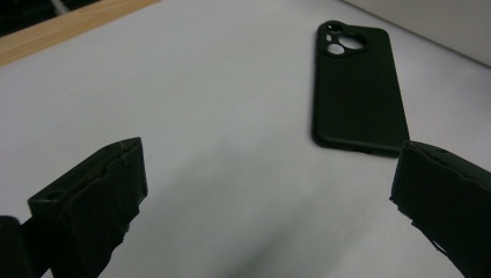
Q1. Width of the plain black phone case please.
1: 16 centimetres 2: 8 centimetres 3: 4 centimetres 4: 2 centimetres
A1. 2

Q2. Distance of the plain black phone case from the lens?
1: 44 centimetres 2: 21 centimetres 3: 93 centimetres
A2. 2

